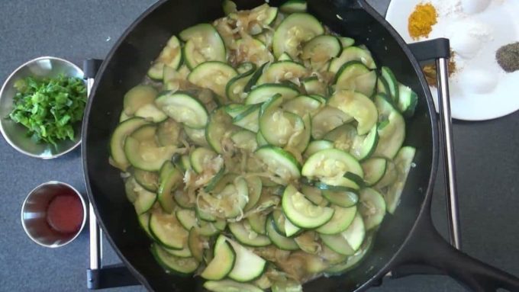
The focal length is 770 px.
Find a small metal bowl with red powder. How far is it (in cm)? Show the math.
Location: (53, 214)
Opposite edges: (33, 240), (74, 188)
Apparent size = √((74 − 33)² + (240 − 188)²) = 66 px
Physical size ≈ 6.3 cm
Distance from the camera = focal length × physical size ÷ apparent size = 770 × 6.3 ÷ 66 = 73.5 cm
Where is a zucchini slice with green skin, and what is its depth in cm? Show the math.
Location: (401, 177)
Opposite edges: (389, 212), (409, 146)
Apparent size = √((409 − 389)² + (212 − 146)²) = 69 px
Physical size ≈ 5.7 cm
Distance from the camera = focal length × physical size ÷ apparent size = 770 × 5.7 ÷ 69 = 63.6 cm
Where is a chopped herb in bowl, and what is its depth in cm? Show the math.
Location: (49, 107)
Opposite edges: (9, 115), (85, 100)
Apparent size = √((85 − 9)² + (115 − 100)²) = 77 px
Physical size ≈ 7.3 cm
Distance from the camera = focal length × physical size ÷ apparent size = 770 × 7.3 ÷ 77 = 73.0 cm
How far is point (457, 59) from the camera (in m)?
0.737
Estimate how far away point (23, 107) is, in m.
0.724
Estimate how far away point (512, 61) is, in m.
0.730
